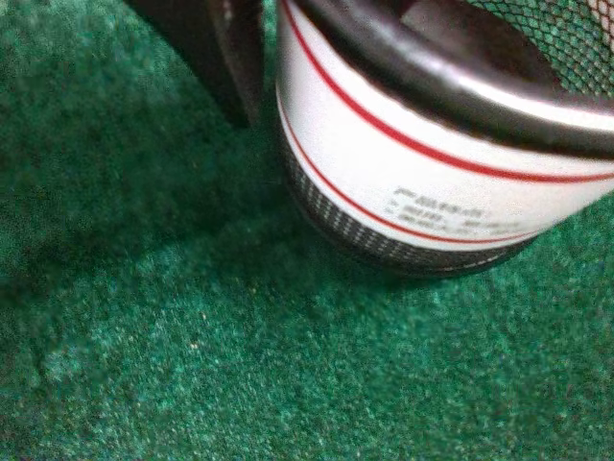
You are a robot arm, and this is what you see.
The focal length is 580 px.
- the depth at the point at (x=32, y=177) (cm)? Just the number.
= 19
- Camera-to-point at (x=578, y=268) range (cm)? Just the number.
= 17
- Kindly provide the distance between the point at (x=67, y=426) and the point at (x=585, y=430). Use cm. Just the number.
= 14
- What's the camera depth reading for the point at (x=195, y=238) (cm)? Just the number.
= 18
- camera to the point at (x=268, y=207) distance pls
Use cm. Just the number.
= 18
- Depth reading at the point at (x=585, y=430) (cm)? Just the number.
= 16
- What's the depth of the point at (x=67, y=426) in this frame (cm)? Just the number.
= 17
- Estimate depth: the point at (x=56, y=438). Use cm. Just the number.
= 17
